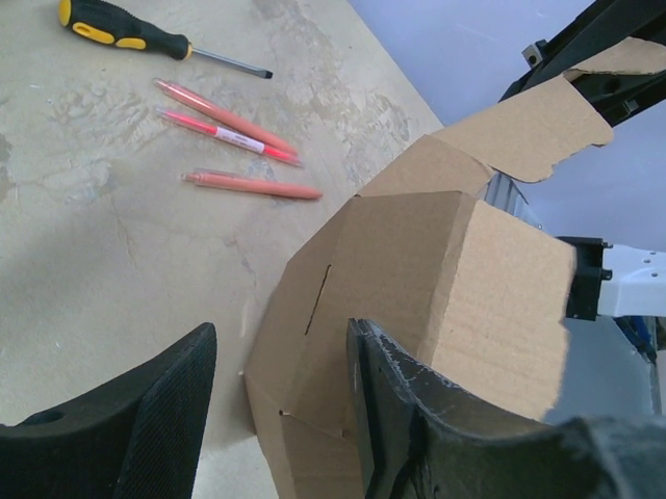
TCP lateral offset to the screwdriver:
0.14 meters left.
fingertip approach offset of the screwdriver:
0.27 meters.
the paper box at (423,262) offset from gripper (L/R):
0.05 meters right.
the paper box approach depth from the fingertips:
0.02 meters.
